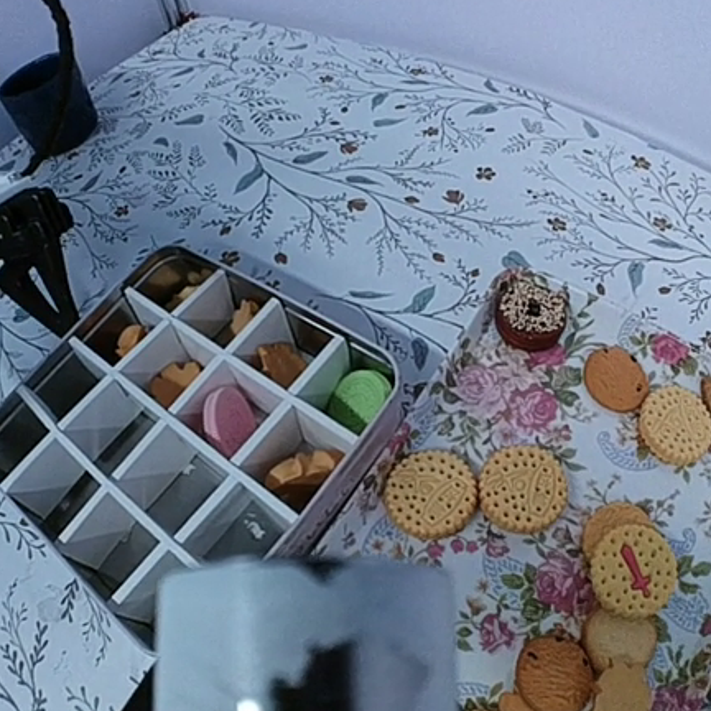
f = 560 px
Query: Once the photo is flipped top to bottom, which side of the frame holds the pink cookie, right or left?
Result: left
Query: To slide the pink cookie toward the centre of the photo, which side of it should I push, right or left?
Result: left
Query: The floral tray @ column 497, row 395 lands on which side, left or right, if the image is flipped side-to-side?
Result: left
